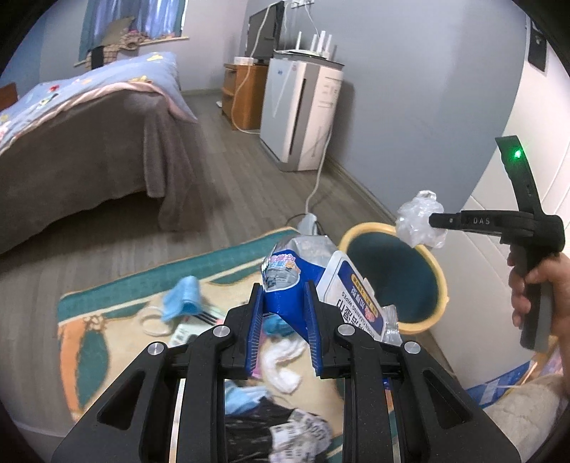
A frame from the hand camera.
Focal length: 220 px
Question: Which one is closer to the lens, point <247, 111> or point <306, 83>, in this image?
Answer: That would be point <306, 83>.

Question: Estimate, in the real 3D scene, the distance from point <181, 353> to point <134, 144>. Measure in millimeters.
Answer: Approximately 653mm.

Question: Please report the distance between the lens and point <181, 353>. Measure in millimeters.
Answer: Roughly 68mm from the viewpoint.

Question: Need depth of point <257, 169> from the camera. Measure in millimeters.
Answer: 1078mm from the camera.

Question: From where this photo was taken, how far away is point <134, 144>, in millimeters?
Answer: Close to 484mm.

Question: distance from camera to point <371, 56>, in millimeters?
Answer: It's roughly 679mm from the lens.

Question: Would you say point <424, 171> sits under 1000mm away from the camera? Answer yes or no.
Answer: Yes

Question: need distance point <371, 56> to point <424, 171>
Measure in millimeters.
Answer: About 577mm.

